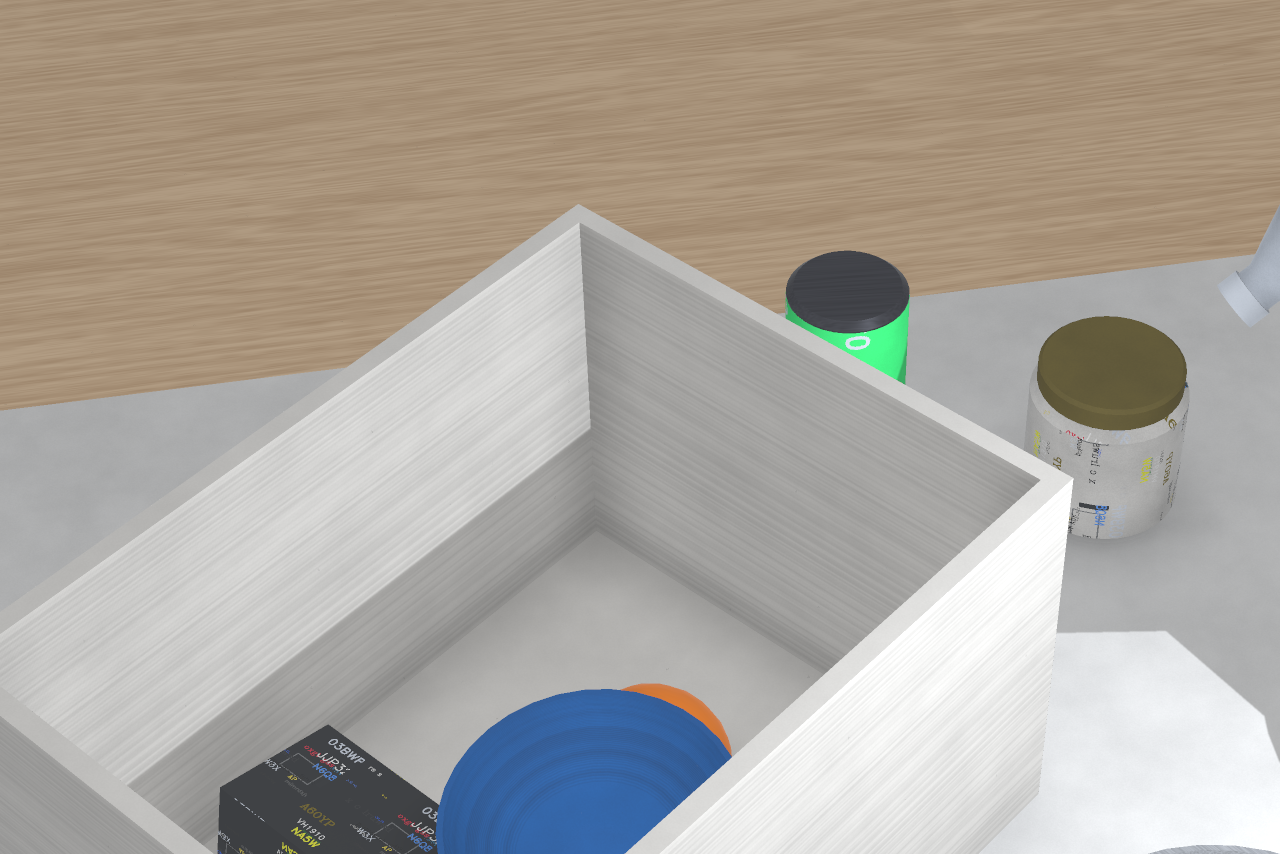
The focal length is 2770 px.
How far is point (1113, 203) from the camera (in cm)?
307.9
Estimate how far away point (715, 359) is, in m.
1.35
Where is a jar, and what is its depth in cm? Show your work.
Location: (1110, 421)
Edge pixels: (1088, 537), (1120, 317)
Size in pixels = √((1120 − 1088)² + (537 − 317)²) = 222 px
Real size ≈ 11.9 cm
Distance from the camera = focal length × real size ÷ size in pixels = 2770 × 11.9 ÷ 222 = 148.5 cm
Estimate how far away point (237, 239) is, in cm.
307.6
